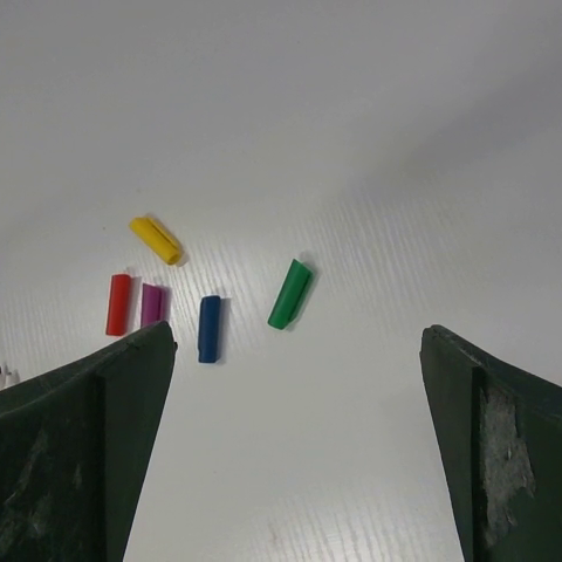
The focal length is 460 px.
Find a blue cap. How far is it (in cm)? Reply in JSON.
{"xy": [210, 309], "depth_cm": 28.6}
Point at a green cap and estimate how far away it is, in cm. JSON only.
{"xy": [299, 278], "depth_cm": 27.1}
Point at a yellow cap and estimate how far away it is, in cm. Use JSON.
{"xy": [145, 227], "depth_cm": 30.6}
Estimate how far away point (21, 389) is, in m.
0.088
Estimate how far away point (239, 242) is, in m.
0.295
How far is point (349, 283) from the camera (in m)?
0.270
